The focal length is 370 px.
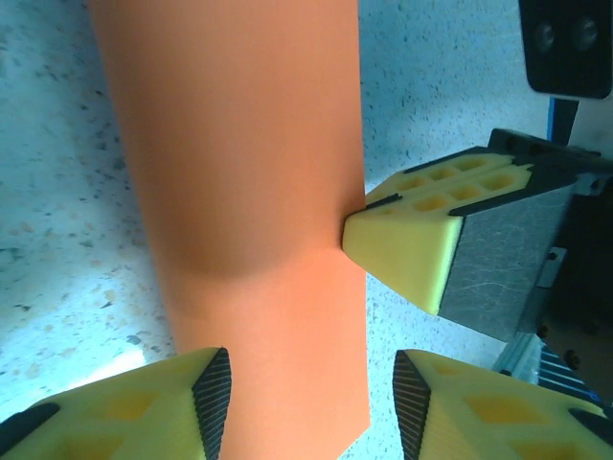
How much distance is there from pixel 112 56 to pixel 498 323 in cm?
14.3

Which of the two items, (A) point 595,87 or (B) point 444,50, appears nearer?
(A) point 595,87

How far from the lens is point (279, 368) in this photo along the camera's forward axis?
5.10 inches

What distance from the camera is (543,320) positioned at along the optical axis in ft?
0.445

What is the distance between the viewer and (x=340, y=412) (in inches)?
6.17

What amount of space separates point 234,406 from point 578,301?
12.3 cm

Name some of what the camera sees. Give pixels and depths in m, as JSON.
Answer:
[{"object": "paper", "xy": [250, 192], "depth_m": 0.107}]

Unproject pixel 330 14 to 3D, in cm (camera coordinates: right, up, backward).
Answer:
(0.7, 6.2, -10.7)

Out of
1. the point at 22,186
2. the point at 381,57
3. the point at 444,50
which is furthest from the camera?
the point at 444,50

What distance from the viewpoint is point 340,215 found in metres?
0.130

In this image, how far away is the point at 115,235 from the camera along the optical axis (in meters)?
0.117

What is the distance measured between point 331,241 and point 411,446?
6.7 cm

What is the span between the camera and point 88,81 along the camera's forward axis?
0.347 feet

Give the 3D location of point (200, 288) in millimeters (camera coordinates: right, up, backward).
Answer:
(-32, -18, -114)

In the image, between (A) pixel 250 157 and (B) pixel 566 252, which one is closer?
(A) pixel 250 157

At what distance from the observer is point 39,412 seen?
61mm

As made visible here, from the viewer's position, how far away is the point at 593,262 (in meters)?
0.121

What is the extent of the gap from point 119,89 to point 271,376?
101mm
